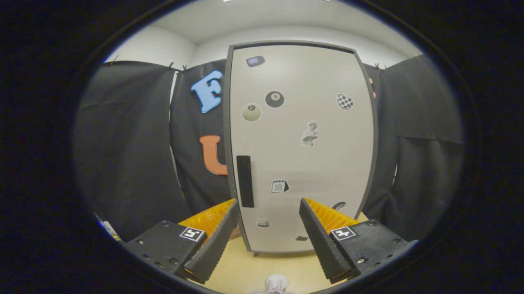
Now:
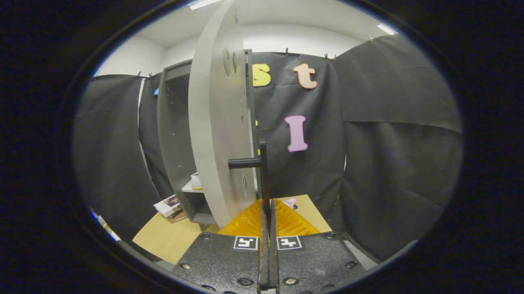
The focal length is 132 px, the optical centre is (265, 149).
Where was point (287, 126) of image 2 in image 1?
moved
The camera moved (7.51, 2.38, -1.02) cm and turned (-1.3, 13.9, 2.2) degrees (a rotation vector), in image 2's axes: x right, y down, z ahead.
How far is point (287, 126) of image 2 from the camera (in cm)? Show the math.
In image 1: it moved, so can't triangulate
Depth ≈ 28.5 cm
